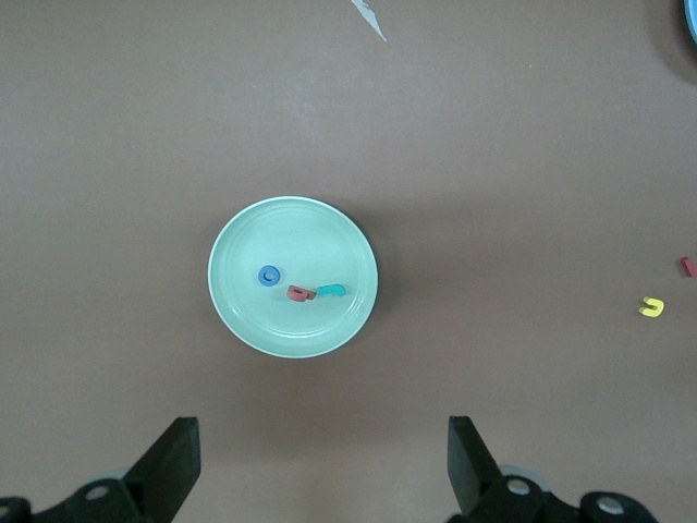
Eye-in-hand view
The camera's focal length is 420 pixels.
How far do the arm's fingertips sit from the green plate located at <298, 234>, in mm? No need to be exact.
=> 355
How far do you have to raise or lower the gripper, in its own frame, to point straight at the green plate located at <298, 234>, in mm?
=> up: 70
